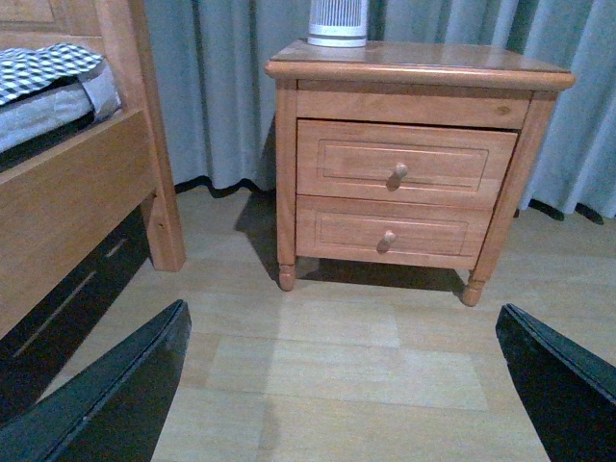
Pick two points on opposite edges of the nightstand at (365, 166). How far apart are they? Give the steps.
Physical size ≈ 42.8 cm
Edges: (276, 159), (526, 180)
Size in pixels = √((526 - 276)² + (180 - 159)²) = 251 px
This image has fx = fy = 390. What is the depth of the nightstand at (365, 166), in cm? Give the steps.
Depth = focal length · physical size / size in pixels = 390 · 42.8 / 251 = 66.5 cm
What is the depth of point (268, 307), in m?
0.819
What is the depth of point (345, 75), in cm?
57.7
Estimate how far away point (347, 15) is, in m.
0.707
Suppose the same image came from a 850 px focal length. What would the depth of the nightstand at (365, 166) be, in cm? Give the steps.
Depth = focal length · physical size / size in pixels = 850 · 42.8 / 251 = 144.9 cm
